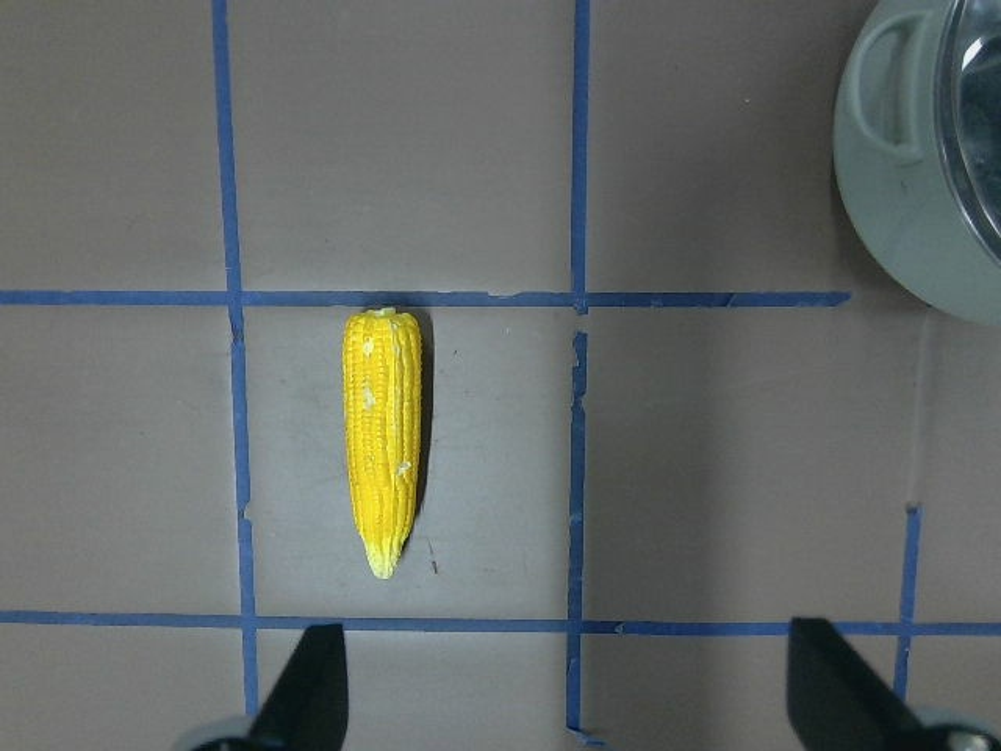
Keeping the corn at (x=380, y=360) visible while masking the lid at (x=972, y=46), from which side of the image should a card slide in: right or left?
right
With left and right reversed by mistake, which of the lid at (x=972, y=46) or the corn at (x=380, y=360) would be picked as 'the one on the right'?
the corn
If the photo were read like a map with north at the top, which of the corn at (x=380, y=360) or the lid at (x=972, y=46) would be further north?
the lid
